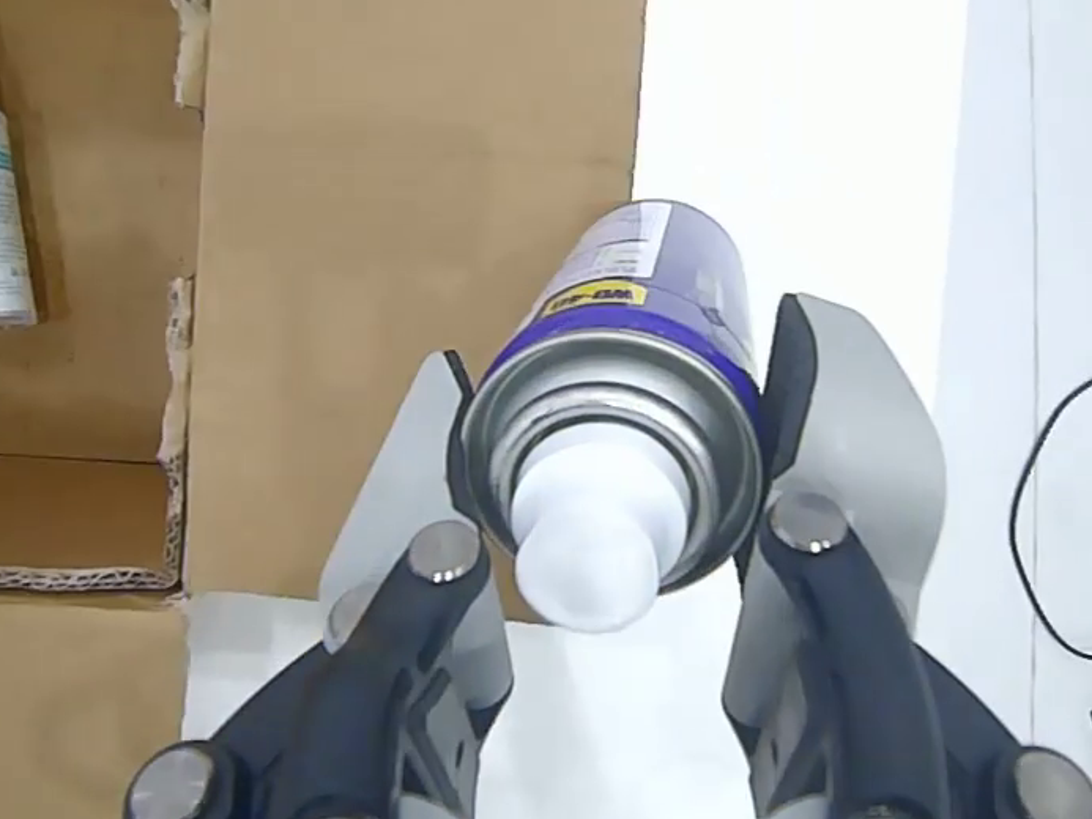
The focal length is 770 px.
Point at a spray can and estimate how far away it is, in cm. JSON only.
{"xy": [610, 437], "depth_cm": 9.4}
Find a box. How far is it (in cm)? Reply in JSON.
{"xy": [323, 166], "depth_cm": 21.4}
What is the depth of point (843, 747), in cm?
6.6
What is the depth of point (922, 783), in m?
0.06
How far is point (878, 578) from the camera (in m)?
0.08
